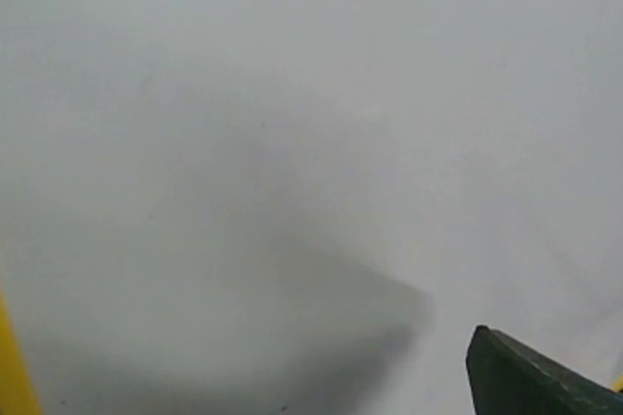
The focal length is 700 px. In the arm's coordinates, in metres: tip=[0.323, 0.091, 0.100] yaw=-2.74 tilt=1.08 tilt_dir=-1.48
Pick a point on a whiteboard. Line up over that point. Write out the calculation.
Whiteboard: pixel (309, 103)
Going straight down, the gripper lands at: (276, 342)
Offset right in the image ≈ -0.018 m, ignoring height (the point only appears right of the landing spot because of the viewpoint)
Offset up in the image ≈ 0.037 m
Image right, in the arm's axes = (cos(yaw), sin(yaw)) = (cos(-2.74), sin(-2.74)) = (-0.920, -0.391)
Image up, in the arm's axes = (-sin(yaw), cos(yaw)) = (0.391, -0.920)
Move = offset right * image right + offset up * image up = -0.018 * (-0.920, -0.391) + 0.037 * (0.391, -0.920) = (0.031, -0.027) m
Target = tip + move = (0.323, 0.091) + (0.031, -0.027) = (0.354, 0.064) m
Distance to move = sqrt(0.031^2 + (-0.027)^2) = 0.041 m
Lined up already (within 0.02 m)? 0.041 >= 0.02, so no
